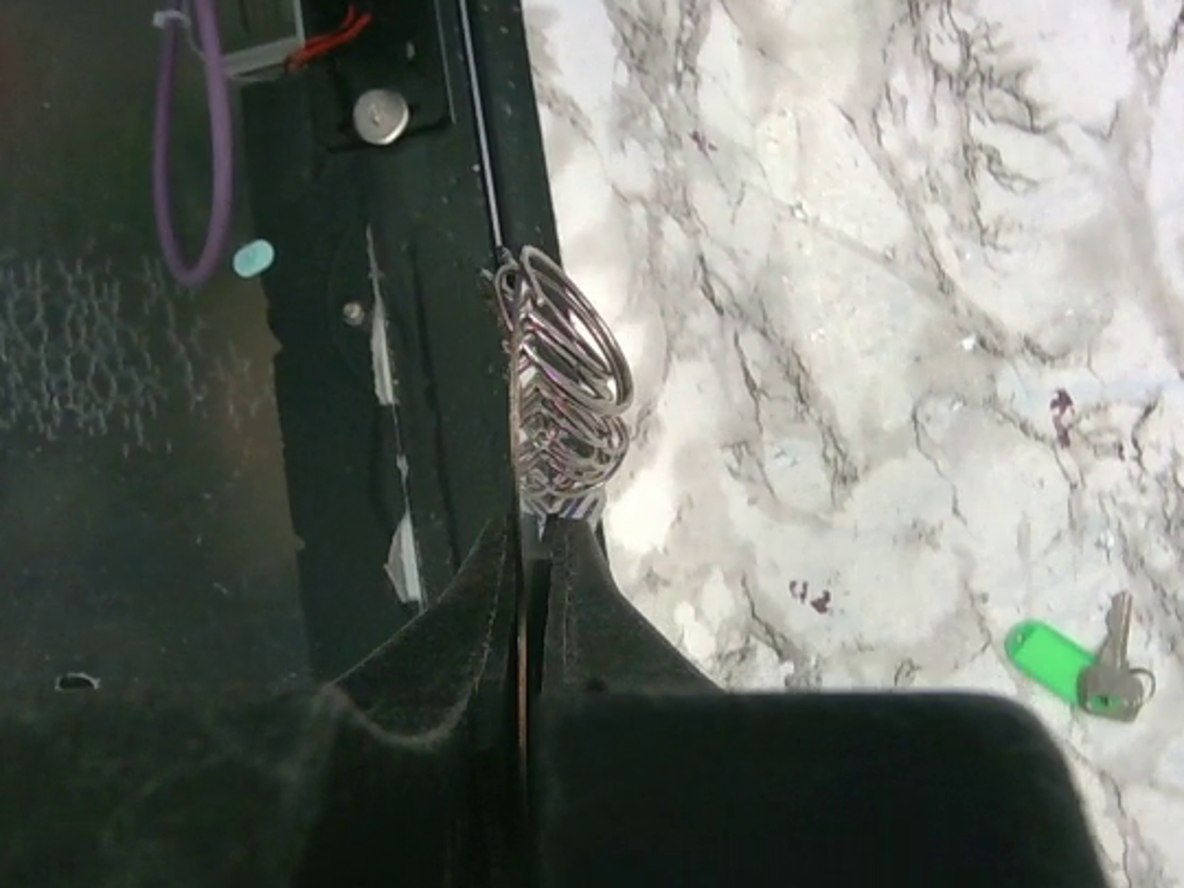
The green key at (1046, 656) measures 2.3 cm across.
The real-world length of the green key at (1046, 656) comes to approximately 3.4 cm.
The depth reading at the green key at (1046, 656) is 36.5 cm.
